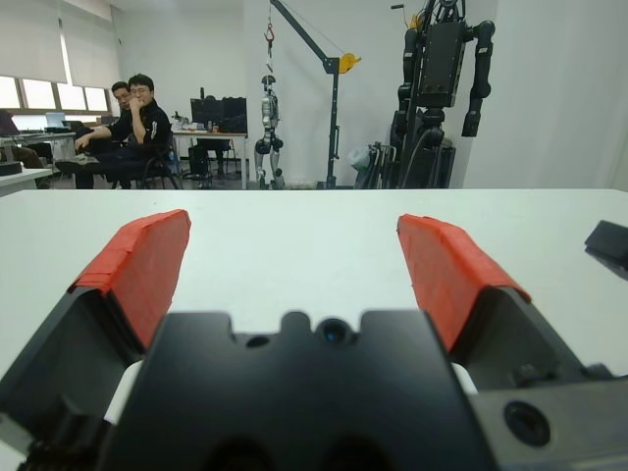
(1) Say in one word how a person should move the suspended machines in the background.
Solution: Carefully
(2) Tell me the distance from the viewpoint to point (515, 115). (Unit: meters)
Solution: 2.63m
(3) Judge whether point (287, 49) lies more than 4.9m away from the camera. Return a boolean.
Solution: False
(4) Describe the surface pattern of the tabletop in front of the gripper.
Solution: plain white, no pattern
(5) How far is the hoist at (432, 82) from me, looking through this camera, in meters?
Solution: 2.01m
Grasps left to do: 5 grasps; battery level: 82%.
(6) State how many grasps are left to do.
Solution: There are 5 grasps left to do.
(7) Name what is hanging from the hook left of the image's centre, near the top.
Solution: a humanoid robot
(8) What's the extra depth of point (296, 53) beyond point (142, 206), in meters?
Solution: 2.64m
